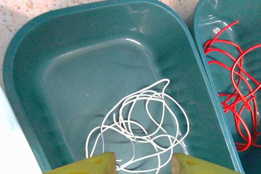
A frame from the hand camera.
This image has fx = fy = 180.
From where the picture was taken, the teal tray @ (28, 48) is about 126 mm away.
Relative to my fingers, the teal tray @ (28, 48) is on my left.
